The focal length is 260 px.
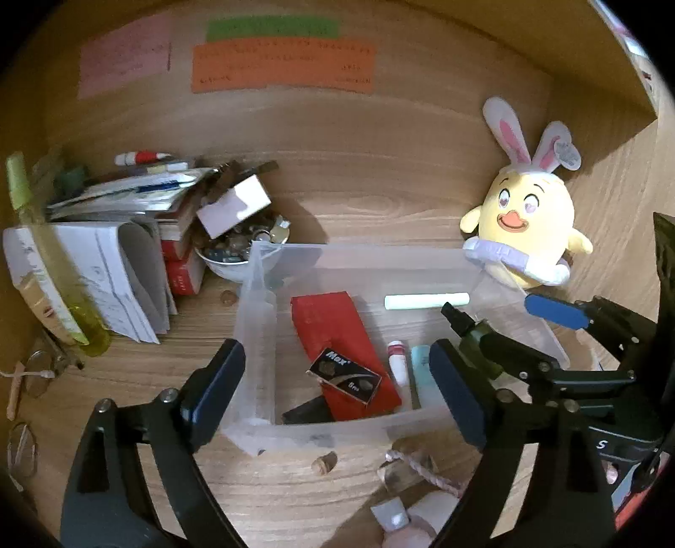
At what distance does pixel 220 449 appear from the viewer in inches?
5.85

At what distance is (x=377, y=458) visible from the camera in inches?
6.25

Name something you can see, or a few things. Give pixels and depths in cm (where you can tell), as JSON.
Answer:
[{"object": "yellow-green bottle", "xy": [25, 189]}, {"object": "red packet", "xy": [333, 324], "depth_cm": 22.0}, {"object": "clear plastic bin", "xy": [359, 425]}]

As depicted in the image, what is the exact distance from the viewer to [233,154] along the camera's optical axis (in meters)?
0.268

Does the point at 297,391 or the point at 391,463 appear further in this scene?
the point at 297,391

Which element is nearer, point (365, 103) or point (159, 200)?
point (159, 200)

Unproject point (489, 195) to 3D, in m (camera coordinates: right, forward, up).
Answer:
(0.232, 0.335, 0.118)

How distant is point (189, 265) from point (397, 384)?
0.749 ft

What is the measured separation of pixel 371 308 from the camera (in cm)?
27.8

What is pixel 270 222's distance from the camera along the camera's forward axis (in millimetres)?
289

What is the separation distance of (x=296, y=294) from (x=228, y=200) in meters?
0.117

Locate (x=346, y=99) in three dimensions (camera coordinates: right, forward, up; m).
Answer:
(0.011, 0.254, 0.202)

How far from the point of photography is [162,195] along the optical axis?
165 millimetres

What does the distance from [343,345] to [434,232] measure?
0.281 m

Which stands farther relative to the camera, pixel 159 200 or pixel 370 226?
pixel 370 226

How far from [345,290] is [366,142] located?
0.604 feet

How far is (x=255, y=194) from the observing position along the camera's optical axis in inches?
9.36

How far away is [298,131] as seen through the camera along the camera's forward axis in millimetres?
269
